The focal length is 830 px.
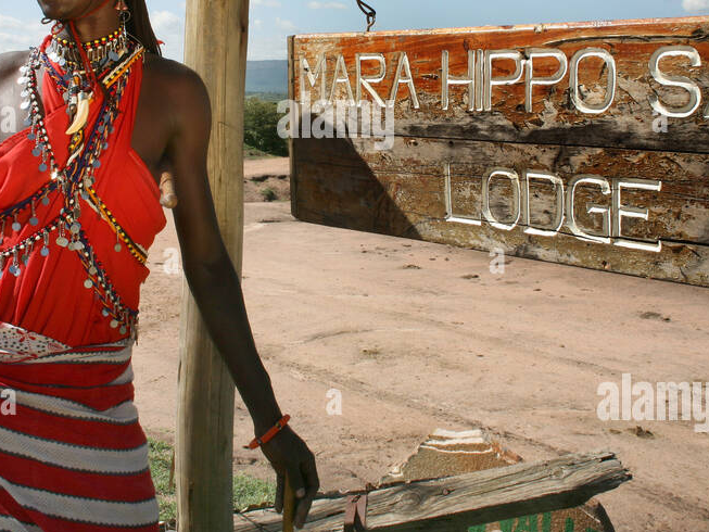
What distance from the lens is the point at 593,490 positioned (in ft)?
9.01

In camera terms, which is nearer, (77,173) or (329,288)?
(77,173)

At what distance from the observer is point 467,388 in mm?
5556

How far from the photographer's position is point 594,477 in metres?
2.76

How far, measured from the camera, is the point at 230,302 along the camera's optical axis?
6.41ft

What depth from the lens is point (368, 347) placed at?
6.37 metres

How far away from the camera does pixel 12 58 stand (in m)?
1.85

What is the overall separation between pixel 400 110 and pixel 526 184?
409 millimetres

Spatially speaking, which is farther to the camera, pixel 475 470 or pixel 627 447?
pixel 627 447

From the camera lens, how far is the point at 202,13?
213 cm

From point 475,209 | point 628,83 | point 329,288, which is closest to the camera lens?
point 628,83

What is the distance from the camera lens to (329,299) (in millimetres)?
7754

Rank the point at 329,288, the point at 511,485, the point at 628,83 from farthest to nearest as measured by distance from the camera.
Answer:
1. the point at 329,288
2. the point at 511,485
3. the point at 628,83

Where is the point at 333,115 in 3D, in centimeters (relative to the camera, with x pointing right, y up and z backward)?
(-6, 43, -231)

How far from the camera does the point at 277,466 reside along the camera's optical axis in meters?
1.99

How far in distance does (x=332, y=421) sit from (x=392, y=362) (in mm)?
1170

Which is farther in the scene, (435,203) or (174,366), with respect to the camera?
(174,366)

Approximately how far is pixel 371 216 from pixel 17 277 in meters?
0.99

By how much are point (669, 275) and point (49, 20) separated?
144 centimetres

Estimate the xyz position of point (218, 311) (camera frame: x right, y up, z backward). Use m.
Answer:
(-0.32, -0.10, -1.94)

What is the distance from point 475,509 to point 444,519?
0.10m

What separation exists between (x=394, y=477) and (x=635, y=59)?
7.38ft

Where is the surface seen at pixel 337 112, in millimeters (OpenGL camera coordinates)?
(-49, 433, -2295)
